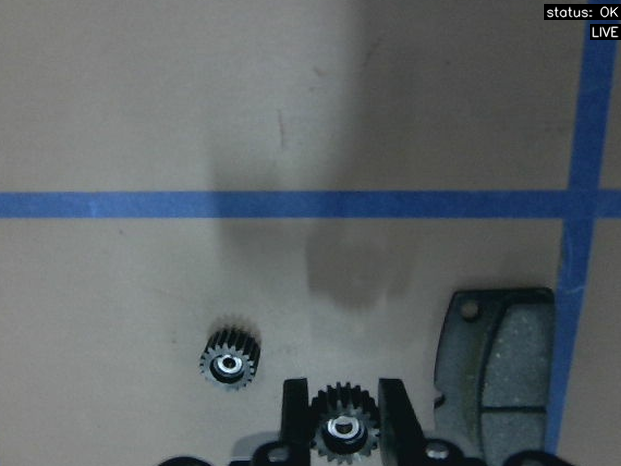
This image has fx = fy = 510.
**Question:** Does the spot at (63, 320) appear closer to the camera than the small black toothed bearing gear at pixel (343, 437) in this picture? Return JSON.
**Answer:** {"result": false}

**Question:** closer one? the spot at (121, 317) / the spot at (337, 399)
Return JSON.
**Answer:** {"result": "spot at (337, 399)"}

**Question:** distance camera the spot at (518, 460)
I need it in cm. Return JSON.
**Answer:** {"result_cm": 10.8}

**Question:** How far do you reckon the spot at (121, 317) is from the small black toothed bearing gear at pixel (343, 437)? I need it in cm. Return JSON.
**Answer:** {"result_cm": 9.7}

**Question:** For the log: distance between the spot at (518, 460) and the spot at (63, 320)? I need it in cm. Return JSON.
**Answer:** {"result_cm": 16.8}

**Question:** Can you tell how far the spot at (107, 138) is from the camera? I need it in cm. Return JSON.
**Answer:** {"result_cm": 17.2}

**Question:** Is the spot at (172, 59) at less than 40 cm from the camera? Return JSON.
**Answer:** {"result": true}

